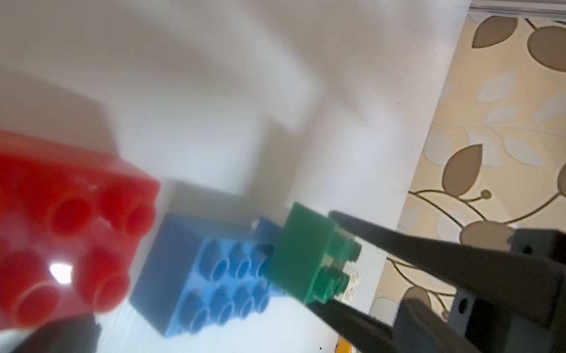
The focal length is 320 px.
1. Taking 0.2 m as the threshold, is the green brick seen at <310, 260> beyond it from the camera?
nope
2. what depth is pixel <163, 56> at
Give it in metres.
Approximately 0.088 m.
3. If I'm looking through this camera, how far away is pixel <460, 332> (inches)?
Its depth is about 6.2 in.
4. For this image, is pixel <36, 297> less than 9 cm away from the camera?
yep
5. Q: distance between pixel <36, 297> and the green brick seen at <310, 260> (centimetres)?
approx 10.0 cm
